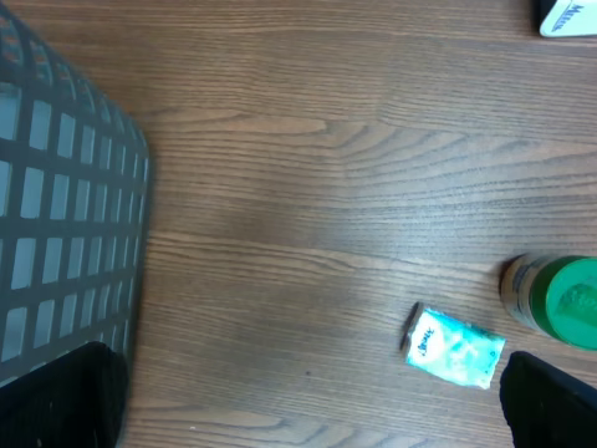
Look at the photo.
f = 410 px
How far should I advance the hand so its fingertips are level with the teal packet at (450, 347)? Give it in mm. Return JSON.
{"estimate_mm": 192}
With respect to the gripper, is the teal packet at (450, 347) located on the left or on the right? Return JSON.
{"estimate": "right"}
